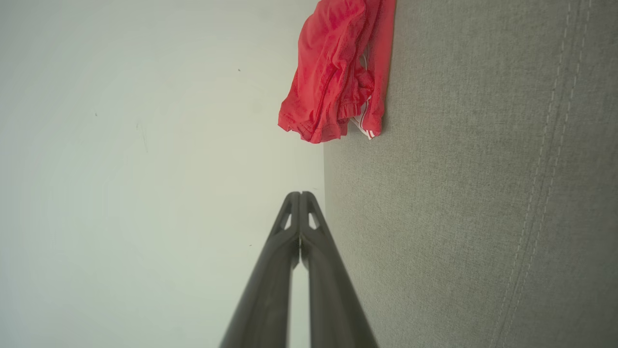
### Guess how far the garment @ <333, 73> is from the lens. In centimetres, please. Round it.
23 cm.

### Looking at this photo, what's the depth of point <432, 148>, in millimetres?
186 mm.

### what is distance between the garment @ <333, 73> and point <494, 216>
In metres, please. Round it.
0.18 m.

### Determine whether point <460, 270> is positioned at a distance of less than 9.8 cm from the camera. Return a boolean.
False

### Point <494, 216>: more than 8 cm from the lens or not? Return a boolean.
True

